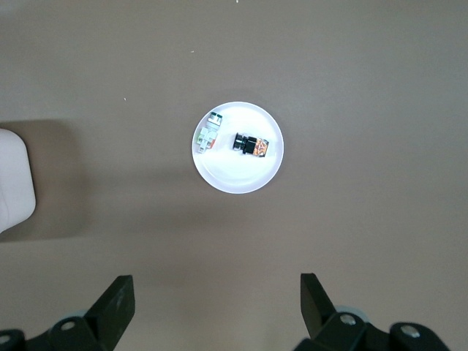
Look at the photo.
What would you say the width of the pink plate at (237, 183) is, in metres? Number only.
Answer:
0.185
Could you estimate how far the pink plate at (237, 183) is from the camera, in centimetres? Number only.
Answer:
59.6
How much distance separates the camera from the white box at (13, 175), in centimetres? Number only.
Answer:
53.5
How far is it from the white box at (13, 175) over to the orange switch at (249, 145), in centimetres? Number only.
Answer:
45.6
